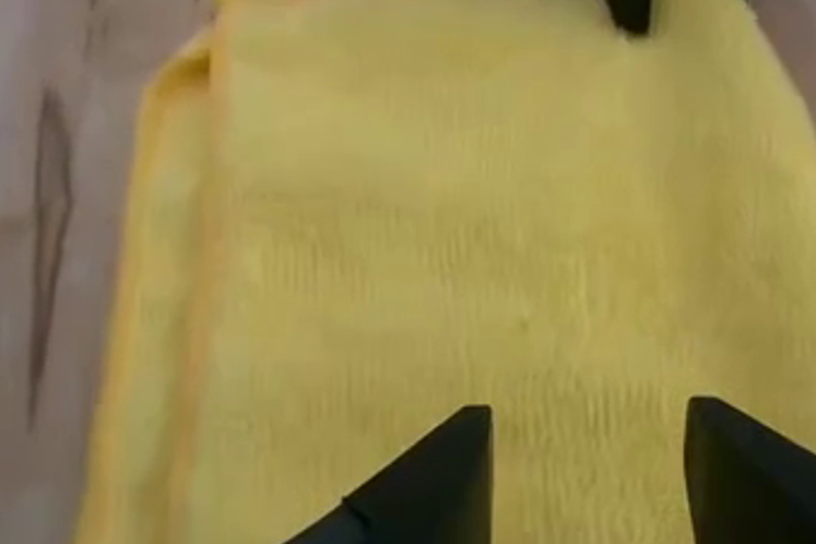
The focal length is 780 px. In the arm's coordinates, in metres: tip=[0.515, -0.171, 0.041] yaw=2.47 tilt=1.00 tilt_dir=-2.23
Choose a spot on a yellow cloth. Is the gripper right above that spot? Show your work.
Yellow cloth: at (518, 275)
Spot straight below the gripper: (586, 531)
Gap right in the image ≈ -0.012 m
Gap up in the image ≈ 0.052 m
Image right, in the arm's axes = (cos(yaw), sin(yaw)) = (cos(2.47), sin(2.47)) = (-0.783, 0.622)
Image up, in the arm's axes = (-sin(yaw), cos(yaw)) = (-0.622, -0.783)
Move = gap right · image right + gap up · image up = -0.012 · (-0.783, 0.622) + 0.052 · (-0.622, -0.783) = (-0.023, -0.048) m
Goal = tip + move = (0.515, -0.171) + (-0.023, -0.048) = (0.492, -0.219) m
Distance to move = √((-0.023)² + (-0.048)²) = 0.053 m
Lined up (within 0.02 m)? 0.053 ≥ 0.02, so no
